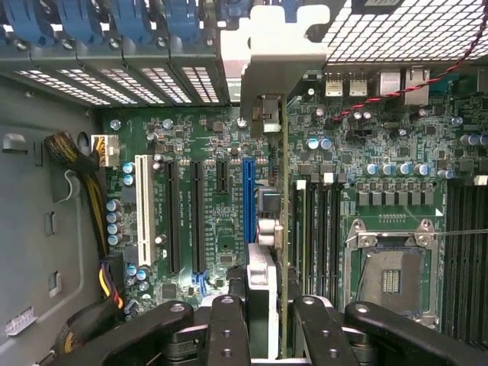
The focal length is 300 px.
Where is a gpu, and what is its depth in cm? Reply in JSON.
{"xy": [283, 228], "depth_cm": 12.7}
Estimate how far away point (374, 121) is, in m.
0.24
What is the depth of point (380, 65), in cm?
20.2
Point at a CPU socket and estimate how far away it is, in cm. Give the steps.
Position in the image: (390, 274)
Opposite edges: (344, 269), (437, 273)
Span in pixels = √((437 − 344)² + (273 − 269)²) = 93 px
Actual span ≈ 7.7 cm
Distance from the camera = focal length × actual span ÷ span in pixels = 300 × 7.7 ÷ 93 = 24.8 cm
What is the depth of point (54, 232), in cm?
18.8
